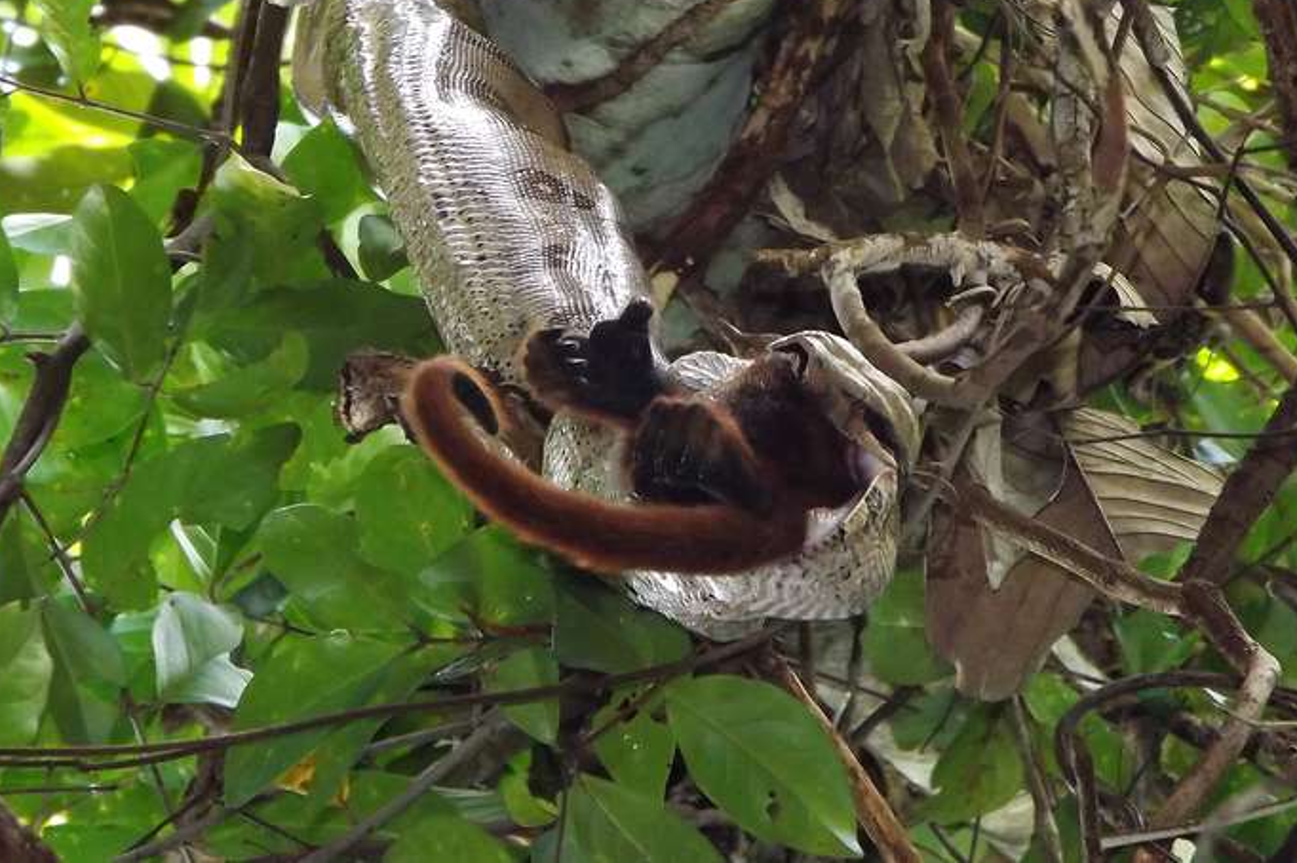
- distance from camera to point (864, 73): 6.9 feet
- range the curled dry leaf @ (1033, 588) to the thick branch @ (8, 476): 2.6 feet
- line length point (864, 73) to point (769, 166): 0.4 feet
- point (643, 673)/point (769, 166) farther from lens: Point (769, 166)
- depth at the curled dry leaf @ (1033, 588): 6.6 feet
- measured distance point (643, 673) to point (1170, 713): 2.0 feet
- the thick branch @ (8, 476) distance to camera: 6.6 feet
